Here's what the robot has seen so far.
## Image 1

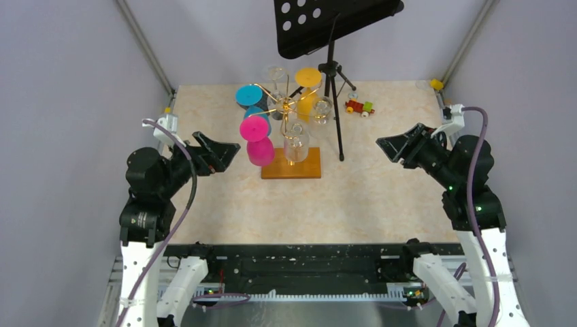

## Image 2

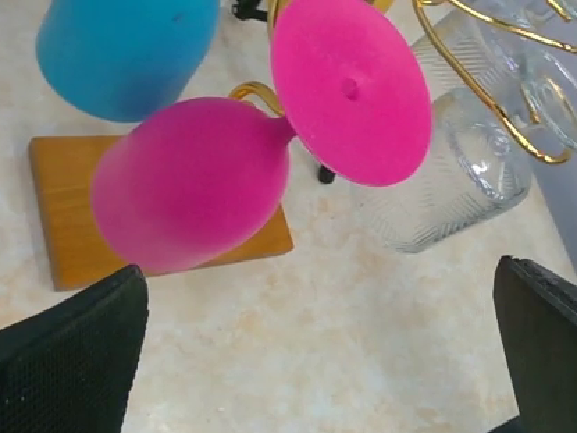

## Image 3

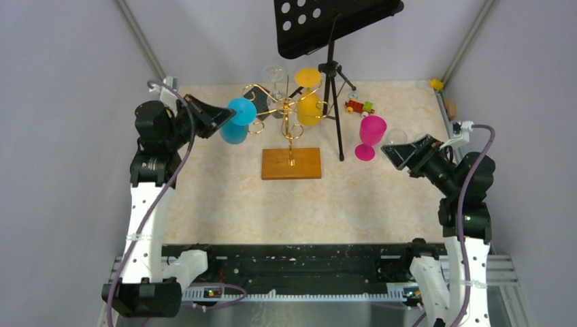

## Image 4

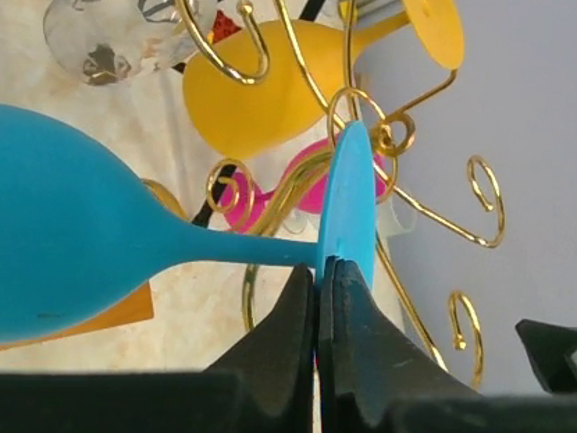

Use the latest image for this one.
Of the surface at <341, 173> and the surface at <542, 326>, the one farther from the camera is the surface at <542, 326>.
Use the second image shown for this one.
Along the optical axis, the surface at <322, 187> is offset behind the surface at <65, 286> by 19.4 cm.
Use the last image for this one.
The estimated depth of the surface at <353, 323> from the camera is 10.1 cm.
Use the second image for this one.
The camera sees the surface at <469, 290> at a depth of 71.4 cm.
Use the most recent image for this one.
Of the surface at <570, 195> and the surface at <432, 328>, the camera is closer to the surface at <570, 195>.
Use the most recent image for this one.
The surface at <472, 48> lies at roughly 93.8 cm from the camera.
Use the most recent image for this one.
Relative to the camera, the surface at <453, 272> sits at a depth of 96.6 cm.
